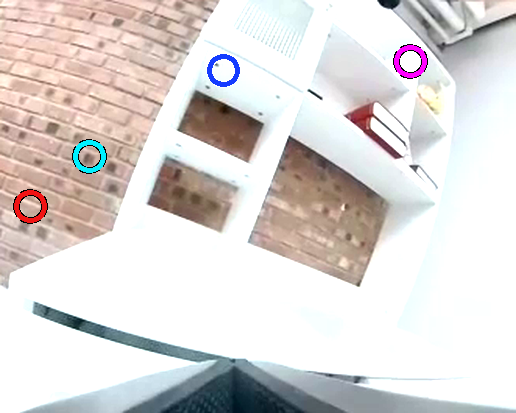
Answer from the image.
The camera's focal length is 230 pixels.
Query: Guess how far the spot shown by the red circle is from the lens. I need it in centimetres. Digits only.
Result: 59.7
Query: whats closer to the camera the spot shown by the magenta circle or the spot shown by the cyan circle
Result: spot shown by the cyan circle
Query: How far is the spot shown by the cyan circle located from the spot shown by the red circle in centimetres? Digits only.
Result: 27.6
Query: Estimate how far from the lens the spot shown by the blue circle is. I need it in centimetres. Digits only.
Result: 59.5
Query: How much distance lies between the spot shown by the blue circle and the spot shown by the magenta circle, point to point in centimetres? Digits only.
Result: 80.0
